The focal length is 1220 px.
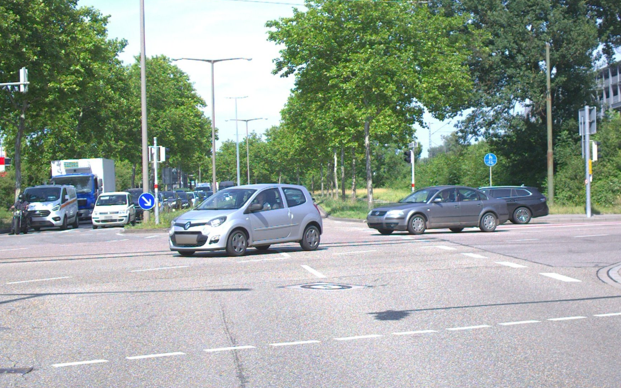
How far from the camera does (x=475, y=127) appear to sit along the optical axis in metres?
65.5

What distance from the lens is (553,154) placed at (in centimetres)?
6706

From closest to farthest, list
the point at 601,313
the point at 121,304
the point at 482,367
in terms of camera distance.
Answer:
the point at 482,367, the point at 601,313, the point at 121,304

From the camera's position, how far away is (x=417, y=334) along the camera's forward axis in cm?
1190

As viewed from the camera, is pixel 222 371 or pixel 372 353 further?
pixel 372 353

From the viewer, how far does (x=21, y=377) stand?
9.35 metres

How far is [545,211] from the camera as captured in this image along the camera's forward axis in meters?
46.2

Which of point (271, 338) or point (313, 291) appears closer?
point (271, 338)

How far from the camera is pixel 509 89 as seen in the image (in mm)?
69931

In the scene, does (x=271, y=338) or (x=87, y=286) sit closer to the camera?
(x=271, y=338)

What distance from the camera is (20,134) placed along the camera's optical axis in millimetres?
74436

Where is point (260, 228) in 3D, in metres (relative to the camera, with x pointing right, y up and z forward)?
(-1.04, -0.71, 25.36)

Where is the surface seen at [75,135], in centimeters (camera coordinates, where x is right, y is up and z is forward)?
(-1443, 358, 7486)

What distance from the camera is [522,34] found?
63213 millimetres

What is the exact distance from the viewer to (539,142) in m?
67.5

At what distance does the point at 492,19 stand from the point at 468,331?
55.2m

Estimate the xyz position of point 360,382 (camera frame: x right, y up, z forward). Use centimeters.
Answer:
(37, -139, 905)

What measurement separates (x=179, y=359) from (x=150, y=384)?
1.24 meters

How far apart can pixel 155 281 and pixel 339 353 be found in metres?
8.19

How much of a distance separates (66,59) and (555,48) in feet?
85.7

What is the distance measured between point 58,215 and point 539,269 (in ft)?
112

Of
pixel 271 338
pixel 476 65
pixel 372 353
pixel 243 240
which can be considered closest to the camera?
pixel 372 353

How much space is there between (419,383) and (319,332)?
3185 mm
